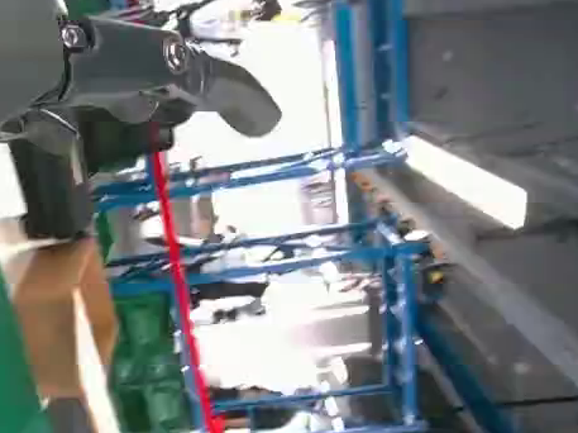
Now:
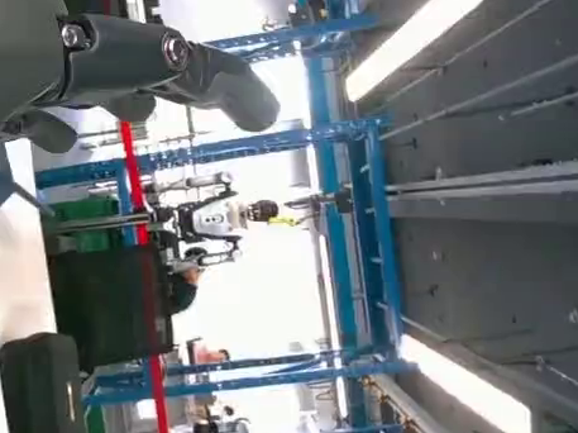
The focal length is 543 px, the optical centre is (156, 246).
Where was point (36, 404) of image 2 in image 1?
[40, 165]
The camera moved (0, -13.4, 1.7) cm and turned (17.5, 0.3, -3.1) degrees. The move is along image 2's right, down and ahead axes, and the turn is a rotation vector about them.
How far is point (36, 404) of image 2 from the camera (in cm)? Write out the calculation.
Same point in image 1: (40, 165)
Lens distortion: small
With the camera's turn undone = (40, 165) rotated by (-17.5, -0.3, 3.1) degrees = (37, 326)
Disparity in y = 326 − 404 = -78 px
Pixels from centre = 326 − 246 = 80 px
Depth = (focal length × move down − pixels from centre × move ahead) / disparity = (543 × (-13.4) − 80 × 1.7) / (-78) = (-7276.2 − 136) / (-78) = -7412.2 / (-78) = 95.0 cm
